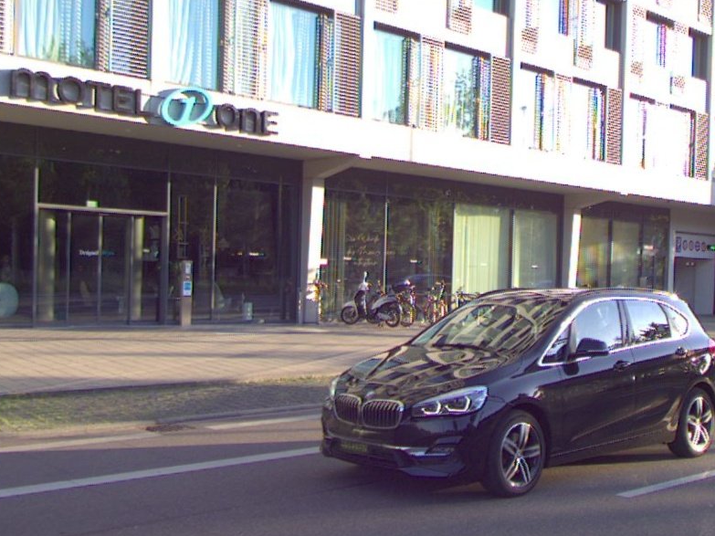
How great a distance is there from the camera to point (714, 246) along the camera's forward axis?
39089 millimetres

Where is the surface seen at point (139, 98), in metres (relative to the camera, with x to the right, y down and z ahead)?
(-4.37, -3.27, 18.16)

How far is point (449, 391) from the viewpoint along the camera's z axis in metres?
6.75

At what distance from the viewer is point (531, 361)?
23.4 ft

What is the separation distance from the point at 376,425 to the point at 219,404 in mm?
4764

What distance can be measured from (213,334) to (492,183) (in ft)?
42.9

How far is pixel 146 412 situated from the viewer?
1062 centimetres

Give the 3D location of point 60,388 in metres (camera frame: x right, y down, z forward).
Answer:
(-3.83, 1.50, 11.65)

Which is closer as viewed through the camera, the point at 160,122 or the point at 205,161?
the point at 160,122

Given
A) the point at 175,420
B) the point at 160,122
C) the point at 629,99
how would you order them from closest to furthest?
the point at 175,420
the point at 160,122
the point at 629,99

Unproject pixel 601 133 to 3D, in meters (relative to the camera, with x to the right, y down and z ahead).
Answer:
(7.91, -4.21, 29.58)

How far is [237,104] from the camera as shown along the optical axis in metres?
19.8

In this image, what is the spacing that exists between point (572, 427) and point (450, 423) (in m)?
1.16

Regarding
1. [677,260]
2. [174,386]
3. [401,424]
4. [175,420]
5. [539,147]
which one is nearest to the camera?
[401,424]

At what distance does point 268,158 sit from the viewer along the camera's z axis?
76.3 ft

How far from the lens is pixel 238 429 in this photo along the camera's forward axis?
385 inches

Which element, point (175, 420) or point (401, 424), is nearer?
point (401, 424)

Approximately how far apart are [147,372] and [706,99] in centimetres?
2670

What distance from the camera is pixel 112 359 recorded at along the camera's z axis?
47.4 feet

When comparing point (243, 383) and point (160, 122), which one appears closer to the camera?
point (243, 383)

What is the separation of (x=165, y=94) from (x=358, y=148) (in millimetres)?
5337

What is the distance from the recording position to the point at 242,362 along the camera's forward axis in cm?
1498

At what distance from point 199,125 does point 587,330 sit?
1232cm
